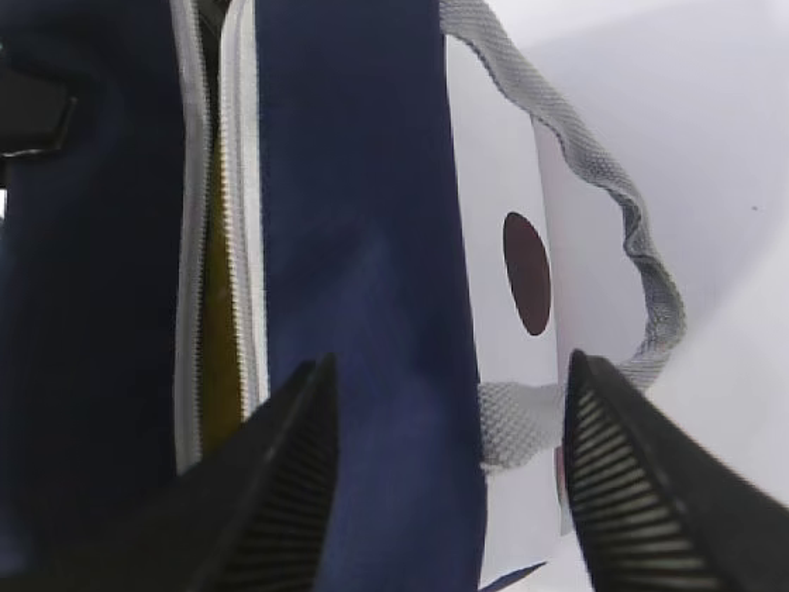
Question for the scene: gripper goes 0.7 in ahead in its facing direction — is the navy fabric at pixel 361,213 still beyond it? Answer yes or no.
yes

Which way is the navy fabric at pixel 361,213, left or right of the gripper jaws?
left

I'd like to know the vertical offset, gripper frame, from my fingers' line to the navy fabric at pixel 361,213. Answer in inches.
up by 0.8

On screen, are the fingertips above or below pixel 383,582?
above

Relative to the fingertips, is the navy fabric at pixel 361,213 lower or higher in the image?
higher

